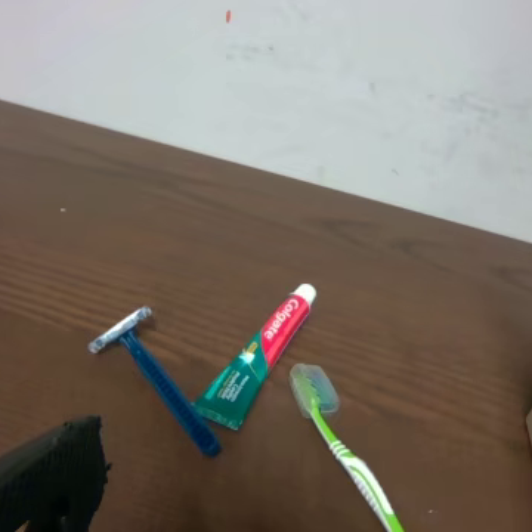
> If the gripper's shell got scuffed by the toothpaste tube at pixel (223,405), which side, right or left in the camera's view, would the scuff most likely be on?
left
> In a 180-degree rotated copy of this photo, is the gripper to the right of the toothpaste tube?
no
